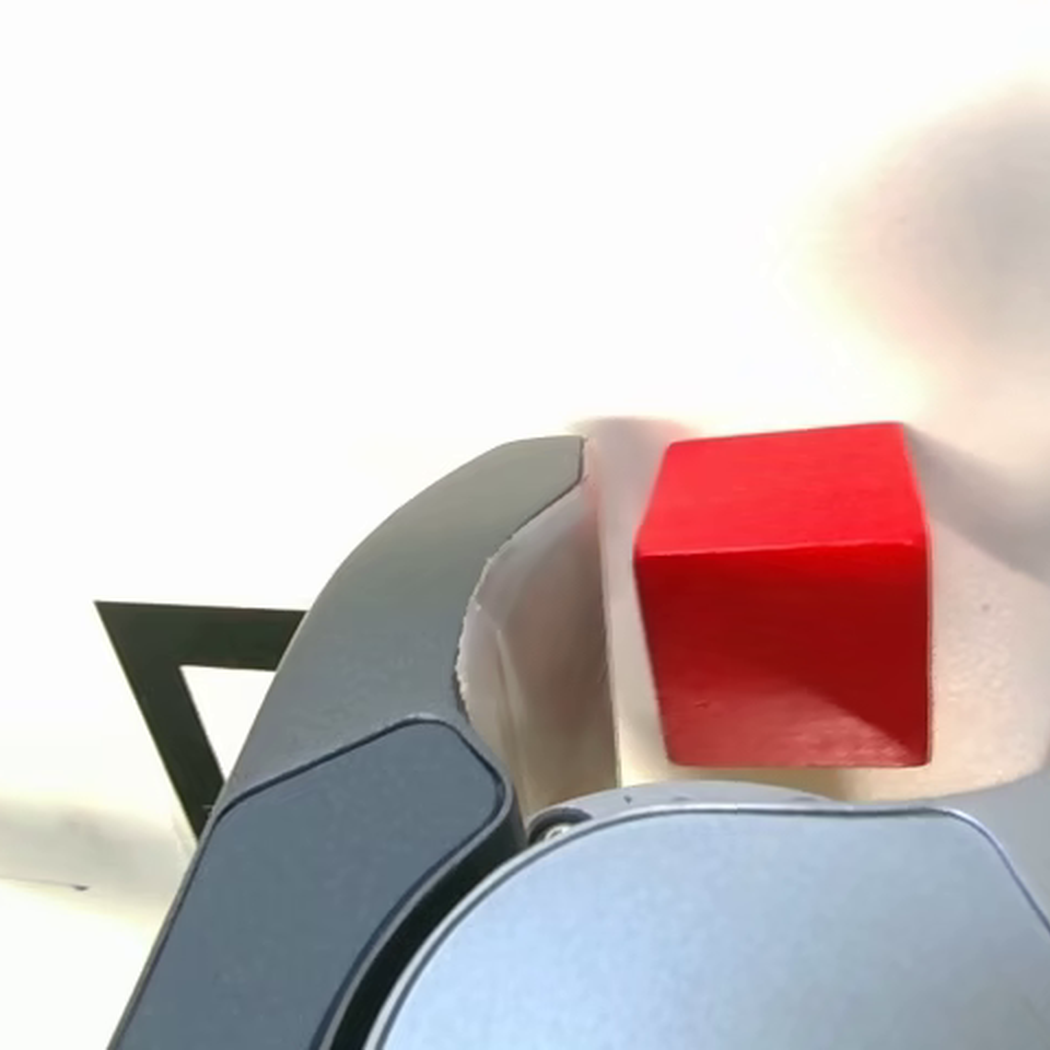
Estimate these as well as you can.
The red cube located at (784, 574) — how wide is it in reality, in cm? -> Approximately 3.9 centimeters.
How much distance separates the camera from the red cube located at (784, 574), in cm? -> Somewhere near 11.5 centimeters.
